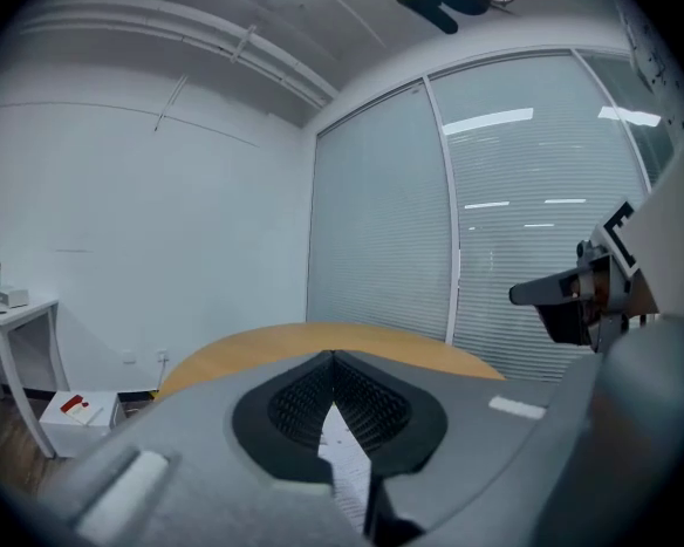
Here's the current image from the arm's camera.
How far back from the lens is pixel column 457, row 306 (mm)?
778 mm
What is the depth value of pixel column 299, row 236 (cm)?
155.5 cm
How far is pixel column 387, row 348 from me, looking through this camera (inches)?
26.9 in
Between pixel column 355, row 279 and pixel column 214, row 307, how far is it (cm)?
110.4 cm
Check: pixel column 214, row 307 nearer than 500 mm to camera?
no
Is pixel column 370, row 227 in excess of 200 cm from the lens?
no
